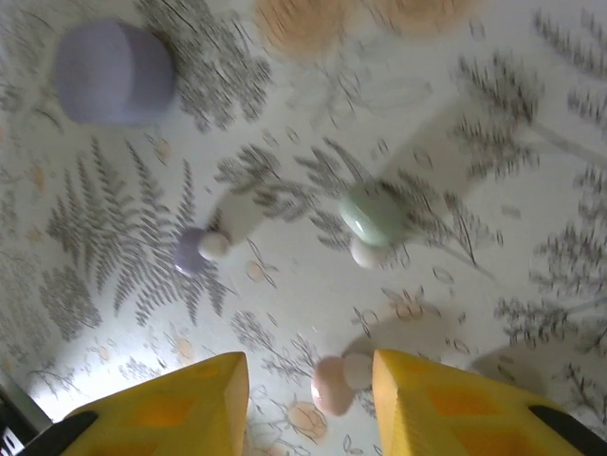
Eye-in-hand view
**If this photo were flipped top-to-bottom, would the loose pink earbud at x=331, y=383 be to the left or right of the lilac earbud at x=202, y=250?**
right

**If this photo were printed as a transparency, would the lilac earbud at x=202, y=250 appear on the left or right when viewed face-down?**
right

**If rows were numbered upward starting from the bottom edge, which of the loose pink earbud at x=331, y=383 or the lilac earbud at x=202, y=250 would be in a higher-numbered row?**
the lilac earbud

